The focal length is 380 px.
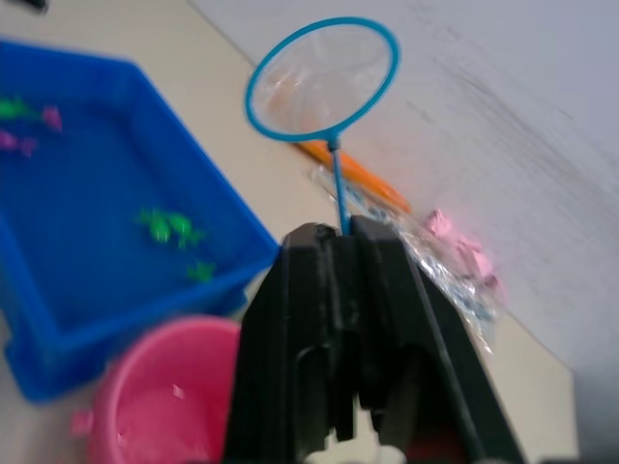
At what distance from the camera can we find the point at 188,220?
0.359m

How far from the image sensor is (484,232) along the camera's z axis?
2.104 ft

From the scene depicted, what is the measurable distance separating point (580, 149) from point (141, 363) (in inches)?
24.60

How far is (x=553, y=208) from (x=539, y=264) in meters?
0.095

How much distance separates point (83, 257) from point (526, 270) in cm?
63.6

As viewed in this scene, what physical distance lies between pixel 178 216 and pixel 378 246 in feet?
1.049

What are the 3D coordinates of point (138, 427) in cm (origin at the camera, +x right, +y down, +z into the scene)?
(-10.5, 12.3, 23.1)

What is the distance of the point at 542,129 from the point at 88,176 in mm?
600

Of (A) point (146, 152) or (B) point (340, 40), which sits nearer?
(B) point (340, 40)

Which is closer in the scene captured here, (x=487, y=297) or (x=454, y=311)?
(x=454, y=311)

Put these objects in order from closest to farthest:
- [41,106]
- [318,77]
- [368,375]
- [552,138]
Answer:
[368,375]
[318,77]
[41,106]
[552,138]

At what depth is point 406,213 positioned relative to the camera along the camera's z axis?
65.9cm

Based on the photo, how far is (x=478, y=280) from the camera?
0.627m

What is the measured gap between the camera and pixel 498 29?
0.546m

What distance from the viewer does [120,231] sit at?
0.323 meters

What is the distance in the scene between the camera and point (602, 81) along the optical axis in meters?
0.513

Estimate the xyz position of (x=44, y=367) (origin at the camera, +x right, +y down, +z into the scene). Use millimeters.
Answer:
(-150, 79, 213)

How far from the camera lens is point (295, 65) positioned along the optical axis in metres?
0.189

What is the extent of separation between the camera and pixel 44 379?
221 millimetres

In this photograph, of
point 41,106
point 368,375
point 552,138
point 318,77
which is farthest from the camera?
point 552,138

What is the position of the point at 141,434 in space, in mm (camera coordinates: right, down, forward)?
(-103, 126, 230)

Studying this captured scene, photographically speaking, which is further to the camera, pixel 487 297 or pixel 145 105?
pixel 487 297
